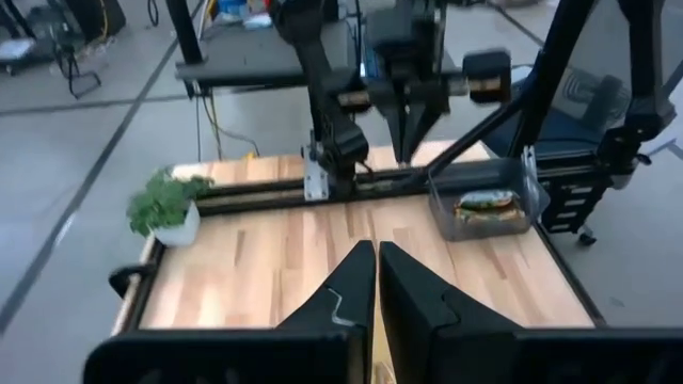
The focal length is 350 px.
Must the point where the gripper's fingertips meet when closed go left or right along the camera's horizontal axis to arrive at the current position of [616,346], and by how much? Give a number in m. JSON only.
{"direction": "right", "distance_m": 0.018}

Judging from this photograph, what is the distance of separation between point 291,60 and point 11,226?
200.7 cm

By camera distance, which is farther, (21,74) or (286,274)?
(21,74)

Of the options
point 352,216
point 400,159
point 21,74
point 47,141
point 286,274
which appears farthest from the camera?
point 21,74

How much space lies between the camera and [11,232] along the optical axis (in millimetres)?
1845

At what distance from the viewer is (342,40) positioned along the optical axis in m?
1.02

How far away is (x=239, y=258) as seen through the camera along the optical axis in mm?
649

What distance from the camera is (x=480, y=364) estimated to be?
0.140ft

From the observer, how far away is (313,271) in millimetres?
623

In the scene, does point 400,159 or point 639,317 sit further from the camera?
point 639,317

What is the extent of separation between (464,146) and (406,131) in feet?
1.20

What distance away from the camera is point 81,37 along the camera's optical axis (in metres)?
3.44

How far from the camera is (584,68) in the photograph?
1536 millimetres

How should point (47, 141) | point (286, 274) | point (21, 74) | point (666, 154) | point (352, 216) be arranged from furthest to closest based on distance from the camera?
point (21, 74)
point (47, 141)
point (666, 154)
point (352, 216)
point (286, 274)

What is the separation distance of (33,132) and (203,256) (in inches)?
110.24

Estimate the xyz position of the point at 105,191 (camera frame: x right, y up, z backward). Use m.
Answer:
(-1.426, 0.023, -2.038)

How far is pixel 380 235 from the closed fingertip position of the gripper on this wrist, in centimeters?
57.0

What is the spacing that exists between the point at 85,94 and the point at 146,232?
3089 mm

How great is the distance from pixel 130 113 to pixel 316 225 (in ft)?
8.58

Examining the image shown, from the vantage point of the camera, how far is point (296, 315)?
0.06 m

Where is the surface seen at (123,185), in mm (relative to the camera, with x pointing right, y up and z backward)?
(-1336, 62, -2070)

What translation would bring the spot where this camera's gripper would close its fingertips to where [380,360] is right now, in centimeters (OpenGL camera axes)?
(4.3, -22.3, -39.7)

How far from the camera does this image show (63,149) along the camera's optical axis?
2.36 metres

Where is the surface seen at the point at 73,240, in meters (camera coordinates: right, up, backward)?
(-1.415, -0.236, -1.781)

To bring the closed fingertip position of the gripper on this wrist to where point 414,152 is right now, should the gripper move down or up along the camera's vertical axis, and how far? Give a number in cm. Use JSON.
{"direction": "up", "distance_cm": 6.2}

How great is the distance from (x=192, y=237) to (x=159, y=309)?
0.15 metres
